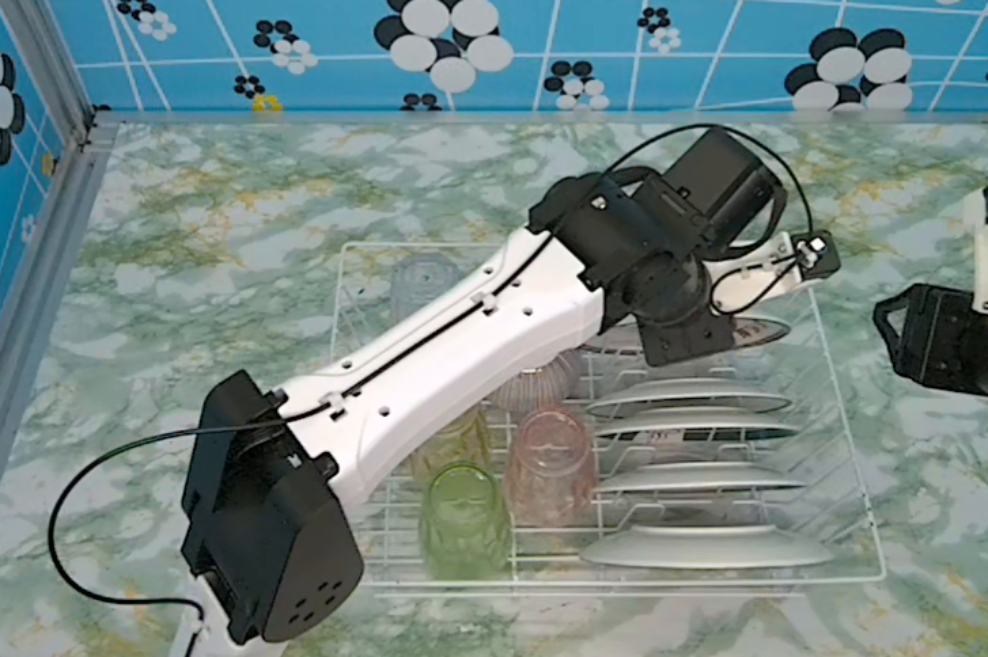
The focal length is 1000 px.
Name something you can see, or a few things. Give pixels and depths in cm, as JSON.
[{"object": "green drinking glass", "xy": [461, 542], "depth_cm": 79.5}, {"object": "pink drinking glass", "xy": [540, 474], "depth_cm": 82.2}]
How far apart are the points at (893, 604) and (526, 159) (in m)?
0.60
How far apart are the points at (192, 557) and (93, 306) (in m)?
0.58
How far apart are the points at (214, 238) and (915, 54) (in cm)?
84.8
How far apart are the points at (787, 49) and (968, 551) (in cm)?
59.1
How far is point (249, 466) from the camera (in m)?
0.54
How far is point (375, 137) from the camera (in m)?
1.21
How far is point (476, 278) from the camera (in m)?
0.55
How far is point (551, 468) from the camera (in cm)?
82.6
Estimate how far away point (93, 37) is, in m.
1.18
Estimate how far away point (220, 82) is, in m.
1.23
